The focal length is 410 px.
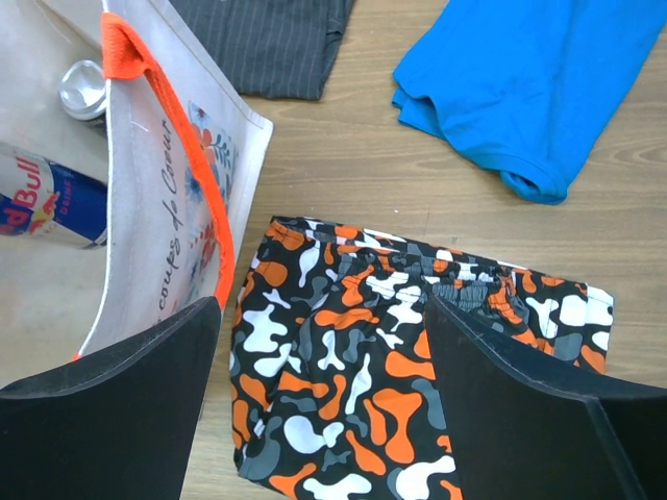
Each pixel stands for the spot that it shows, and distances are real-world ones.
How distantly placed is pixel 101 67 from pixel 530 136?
0.40 meters

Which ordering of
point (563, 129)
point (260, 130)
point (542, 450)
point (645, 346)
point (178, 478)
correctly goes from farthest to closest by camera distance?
point (260, 130) > point (563, 129) > point (645, 346) > point (178, 478) > point (542, 450)

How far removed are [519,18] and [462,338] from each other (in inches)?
18.29

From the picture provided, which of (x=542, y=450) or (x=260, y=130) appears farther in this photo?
(x=260, y=130)

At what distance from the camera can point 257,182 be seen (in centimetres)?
46.7

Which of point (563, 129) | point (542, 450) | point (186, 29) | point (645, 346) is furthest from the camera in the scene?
point (563, 129)

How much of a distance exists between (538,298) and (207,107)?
1.147 ft

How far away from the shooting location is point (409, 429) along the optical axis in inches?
14.92

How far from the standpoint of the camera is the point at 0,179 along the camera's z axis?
0.22 meters

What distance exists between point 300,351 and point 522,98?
0.34m

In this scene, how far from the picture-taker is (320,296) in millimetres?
416

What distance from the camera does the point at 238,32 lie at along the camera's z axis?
0.48 meters

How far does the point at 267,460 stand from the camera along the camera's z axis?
0.38m

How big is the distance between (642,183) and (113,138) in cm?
47.1

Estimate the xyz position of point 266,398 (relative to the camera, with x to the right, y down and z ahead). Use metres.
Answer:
(-0.068, 0.142, 0.397)

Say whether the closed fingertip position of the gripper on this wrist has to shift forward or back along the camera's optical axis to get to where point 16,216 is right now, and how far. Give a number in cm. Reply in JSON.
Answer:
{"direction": "forward", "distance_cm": 7.8}

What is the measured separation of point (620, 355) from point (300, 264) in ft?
1.04

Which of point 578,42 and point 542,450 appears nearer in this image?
point 542,450

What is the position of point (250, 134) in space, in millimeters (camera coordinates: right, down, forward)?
(-97, -133, 464)

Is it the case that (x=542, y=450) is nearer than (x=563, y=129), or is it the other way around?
(x=542, y=450)

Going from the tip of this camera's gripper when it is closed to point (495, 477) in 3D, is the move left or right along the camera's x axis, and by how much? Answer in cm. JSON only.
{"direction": "right", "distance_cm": 4.0}

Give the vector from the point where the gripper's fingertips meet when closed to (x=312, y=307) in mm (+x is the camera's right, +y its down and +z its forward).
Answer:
(-18, 36, 261)

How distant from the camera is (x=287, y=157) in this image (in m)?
0.47

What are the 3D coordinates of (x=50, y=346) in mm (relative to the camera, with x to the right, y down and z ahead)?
(-268, 88, 379)

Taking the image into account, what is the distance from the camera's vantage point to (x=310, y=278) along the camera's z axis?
1.388 feet

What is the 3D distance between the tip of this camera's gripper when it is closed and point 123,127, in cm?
15.6

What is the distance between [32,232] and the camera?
244 mm
